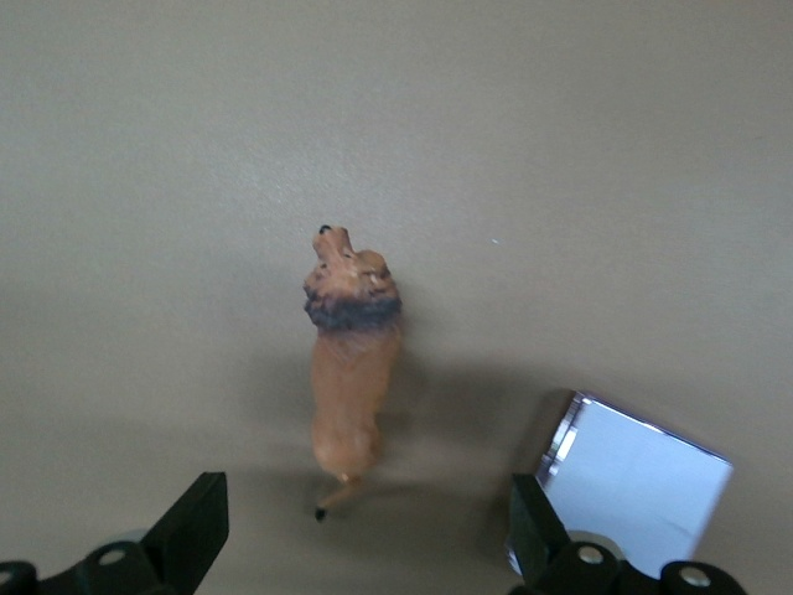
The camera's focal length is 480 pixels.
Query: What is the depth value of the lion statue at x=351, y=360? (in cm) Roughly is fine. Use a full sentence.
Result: Judging by eye, the lion statue at x=351, y=360 is 17 cm from the camera.
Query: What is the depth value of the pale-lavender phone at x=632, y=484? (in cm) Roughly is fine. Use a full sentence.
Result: Judging by eye, the pale-lavender phone at x=632, y=484 is 21 cm from the camera.
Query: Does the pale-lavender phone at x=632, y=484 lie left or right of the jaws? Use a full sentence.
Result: To bring the tool in line with the pale-lavender phone at x=632, y=484, nudge it right.
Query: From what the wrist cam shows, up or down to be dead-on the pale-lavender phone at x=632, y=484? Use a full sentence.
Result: In this camera frame, the fingers aim at the pale-lavender phone at x=632, y=484 once they move down.
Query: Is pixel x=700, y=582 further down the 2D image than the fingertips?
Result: Yes.
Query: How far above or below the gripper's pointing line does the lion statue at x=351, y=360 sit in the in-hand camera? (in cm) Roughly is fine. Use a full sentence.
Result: Looking through the wrist camera, the vertical separation between the gripper's forward line and the lion statue at x=351, y=360 is 4 cm up.
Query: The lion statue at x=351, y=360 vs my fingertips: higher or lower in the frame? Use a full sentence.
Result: The lion statue at x=351, y=360 is higher in the frame.
